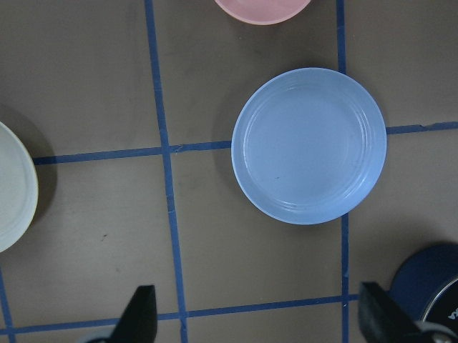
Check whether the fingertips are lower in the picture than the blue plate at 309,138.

Yes.

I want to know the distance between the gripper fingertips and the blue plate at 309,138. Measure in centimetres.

Around 31.5 centimeters, I'd say.

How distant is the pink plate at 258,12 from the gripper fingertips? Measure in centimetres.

Roughly 34.4 centimeters.

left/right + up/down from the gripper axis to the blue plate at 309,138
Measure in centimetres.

The gripper should go 9.3 centimeters right and 7.5 centimeters up.

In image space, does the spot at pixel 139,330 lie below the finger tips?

Yes.

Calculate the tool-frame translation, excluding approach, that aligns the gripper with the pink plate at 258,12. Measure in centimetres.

To center the pink plate at 258,12 on the tool axis, the gripper moves 2.1 centimeters right and 22.7 centimeters up.

